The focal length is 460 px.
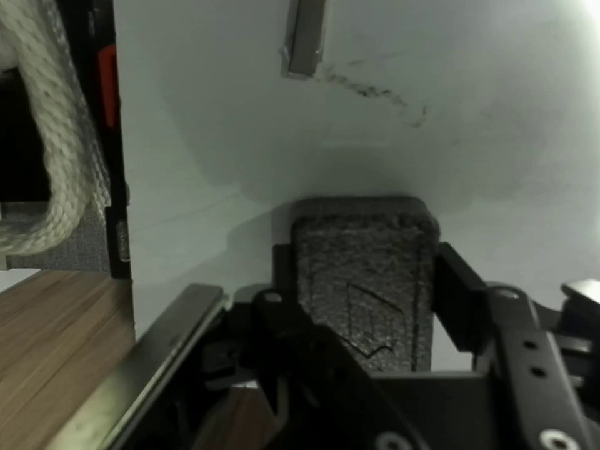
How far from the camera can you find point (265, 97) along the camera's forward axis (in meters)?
0.173

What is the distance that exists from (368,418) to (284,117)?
124 mm

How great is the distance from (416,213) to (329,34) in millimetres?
72

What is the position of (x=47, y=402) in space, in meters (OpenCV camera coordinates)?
(-0.347, 0.244, 0.619)

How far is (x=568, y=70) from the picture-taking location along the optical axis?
0.165 metres

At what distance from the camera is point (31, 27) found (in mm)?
167

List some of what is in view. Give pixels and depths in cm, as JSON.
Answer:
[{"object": "eraser", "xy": [366, 297], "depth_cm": 16.2}, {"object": "table", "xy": [197, 112], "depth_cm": 17.5}]

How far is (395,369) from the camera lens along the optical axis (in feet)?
0.551

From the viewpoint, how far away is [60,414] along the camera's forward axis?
0.596 metres

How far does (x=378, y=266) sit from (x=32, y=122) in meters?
0.194

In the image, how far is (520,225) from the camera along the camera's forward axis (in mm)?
178

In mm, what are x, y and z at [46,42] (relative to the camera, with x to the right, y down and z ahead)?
(-96, -70, 171)

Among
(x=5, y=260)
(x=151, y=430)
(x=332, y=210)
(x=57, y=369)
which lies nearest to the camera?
(x=151, y=430)

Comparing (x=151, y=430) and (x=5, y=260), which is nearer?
(x=151, y=430)

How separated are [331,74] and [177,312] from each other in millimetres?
105

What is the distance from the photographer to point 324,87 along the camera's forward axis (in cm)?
17.1

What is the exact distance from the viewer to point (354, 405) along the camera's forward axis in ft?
0.254

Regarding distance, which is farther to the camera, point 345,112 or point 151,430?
point 345,112
